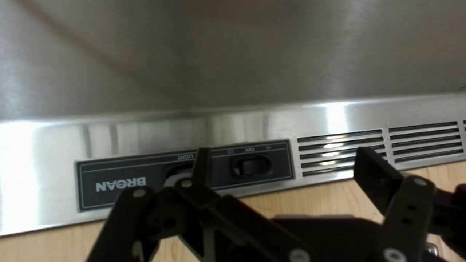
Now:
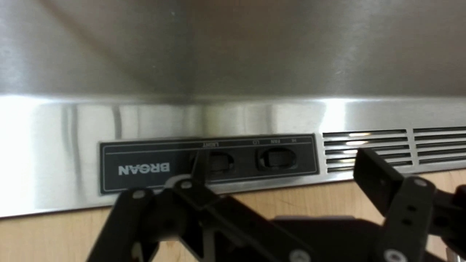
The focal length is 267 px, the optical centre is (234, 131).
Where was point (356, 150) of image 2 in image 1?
[332, 152]
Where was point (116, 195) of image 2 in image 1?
[96, 209]
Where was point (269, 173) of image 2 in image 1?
[244, 181]
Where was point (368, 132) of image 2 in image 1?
[344, 134]
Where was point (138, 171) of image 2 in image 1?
[115, 186]
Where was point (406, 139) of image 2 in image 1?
[382, 139]
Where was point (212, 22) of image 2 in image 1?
[169, 48]
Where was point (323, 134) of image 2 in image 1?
[298, 139]
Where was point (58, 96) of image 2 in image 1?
[33, 120]
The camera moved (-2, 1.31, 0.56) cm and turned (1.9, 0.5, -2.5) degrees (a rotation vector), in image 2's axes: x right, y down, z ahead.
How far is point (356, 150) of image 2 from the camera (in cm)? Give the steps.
Same point in image 1: (332, 152)
Lens distortion: small
Without the rotation = (332, 152) rotated by (-1.9, -0.5, 2.5) degrees = (328, 165)
Parallax in x = 328 − 356 = -28 px
Pixels from centre = 328 − 234 = 94 px
Depth = (focal length × move right − pixels from centre × move ahead) ÷ parallax = (267 × (-2) − 94 × 0.56) ÷ (-28) = (-534 − 52.64) ÷ (-28) = -586.64 ÷ (-28) = 21.0 cm
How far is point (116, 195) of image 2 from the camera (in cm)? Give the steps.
Same point in image 1: (96, 209)
Lens distortion: small
Without the rotation = (96, 209) rotated by (-1.9, -0.5, 2.5) degrees = (88, 213)
Parallax in x = 88 − 116 = -28 px
Pixels from centre = 88 − 234 = -146 px
Depth = (focal length × move right − pixels from centre × move ahead) ÷ parallax = (267 × (-2) − (-146) × 0.56) ÷ (-28) = (-534 − (-81.76)) ÷ (-28) = -452.24 ÷ (-28) = 16.2 cm
